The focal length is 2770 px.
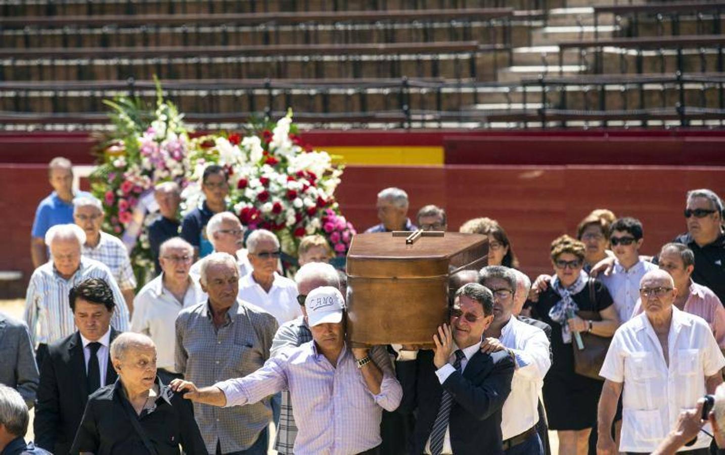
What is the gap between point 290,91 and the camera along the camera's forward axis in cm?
3566

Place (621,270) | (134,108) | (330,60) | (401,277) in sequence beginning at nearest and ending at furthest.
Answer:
1. (401,277)
2. (621,270)
3. (134,108)
4. (330,60)

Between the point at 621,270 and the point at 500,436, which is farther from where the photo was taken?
the point at 621,270

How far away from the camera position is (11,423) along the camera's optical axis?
10133mm

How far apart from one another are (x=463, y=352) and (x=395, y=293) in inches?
26.2

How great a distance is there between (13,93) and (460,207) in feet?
37.7

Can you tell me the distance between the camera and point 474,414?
1128cm

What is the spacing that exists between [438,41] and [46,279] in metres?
22.5

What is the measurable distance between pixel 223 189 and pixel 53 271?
412 cm

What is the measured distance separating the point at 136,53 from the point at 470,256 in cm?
2693

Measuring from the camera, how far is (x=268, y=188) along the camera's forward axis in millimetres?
20766

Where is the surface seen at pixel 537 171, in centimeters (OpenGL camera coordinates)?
(178, 57, -2825)

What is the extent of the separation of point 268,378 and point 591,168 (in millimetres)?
15661

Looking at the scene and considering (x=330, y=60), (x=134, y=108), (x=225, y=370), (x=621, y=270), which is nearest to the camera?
(x=225, y=370)

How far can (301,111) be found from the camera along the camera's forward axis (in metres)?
35.6

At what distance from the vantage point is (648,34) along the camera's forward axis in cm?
3447

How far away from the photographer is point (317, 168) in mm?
21437

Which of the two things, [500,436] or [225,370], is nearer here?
[500,436]

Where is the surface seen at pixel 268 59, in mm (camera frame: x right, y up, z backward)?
(-1310, 2335, -38500)

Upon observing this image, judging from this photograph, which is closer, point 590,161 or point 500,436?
point 500,436

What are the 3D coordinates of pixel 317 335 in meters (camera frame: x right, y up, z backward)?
(-0.19, -0.46, -11.70)

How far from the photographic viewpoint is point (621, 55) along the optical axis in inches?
1303

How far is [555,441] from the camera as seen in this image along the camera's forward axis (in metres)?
18.9
